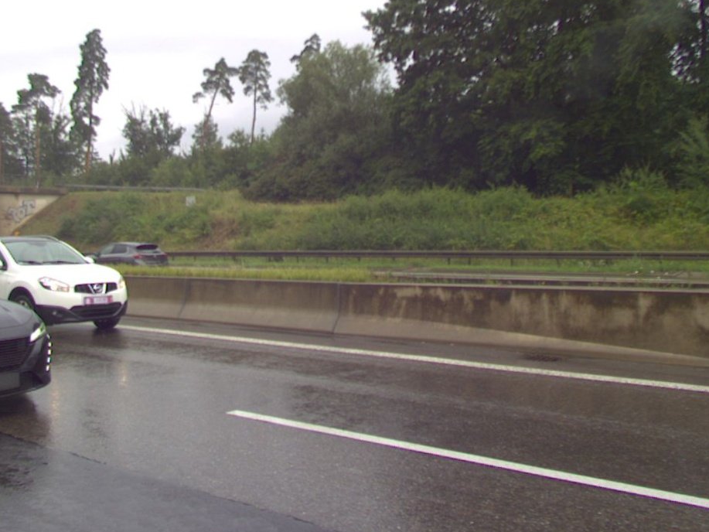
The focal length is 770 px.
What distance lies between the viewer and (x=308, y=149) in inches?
2297

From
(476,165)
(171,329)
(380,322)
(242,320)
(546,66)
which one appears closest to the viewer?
(380,322)

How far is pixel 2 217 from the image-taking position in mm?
64015

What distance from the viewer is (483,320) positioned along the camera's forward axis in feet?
35.3

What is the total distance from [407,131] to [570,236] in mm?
16837

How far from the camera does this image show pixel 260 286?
13081mm

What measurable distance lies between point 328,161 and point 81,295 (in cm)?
4422

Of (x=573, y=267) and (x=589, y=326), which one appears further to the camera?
(x=573, y=267)

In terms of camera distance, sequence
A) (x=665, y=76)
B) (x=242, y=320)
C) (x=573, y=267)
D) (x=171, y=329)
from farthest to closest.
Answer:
(x=665, y=76), (x=573, y=267), (x=171, y=329), (x=242, y=320)

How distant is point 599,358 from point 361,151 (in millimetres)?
48754

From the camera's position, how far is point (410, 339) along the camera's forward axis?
36.7 feet

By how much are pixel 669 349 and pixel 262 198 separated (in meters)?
52.3

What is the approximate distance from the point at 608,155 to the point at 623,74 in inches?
276

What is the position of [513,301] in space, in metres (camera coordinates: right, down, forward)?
(2.05, 0.44, 10.49)

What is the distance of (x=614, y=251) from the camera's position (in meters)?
35.1

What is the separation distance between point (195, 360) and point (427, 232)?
2790 centimetres

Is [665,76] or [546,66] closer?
[665,76]

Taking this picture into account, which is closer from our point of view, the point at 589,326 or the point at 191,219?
the point at 589,326

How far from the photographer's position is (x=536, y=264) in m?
34.0

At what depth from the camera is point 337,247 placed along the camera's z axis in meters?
43.5

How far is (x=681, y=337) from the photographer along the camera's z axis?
9.34 m

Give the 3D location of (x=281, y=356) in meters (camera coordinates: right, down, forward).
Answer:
(-1.23, 1.46, 12.77)

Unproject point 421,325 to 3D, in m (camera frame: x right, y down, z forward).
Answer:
(0.93, 0.82, 11.21)
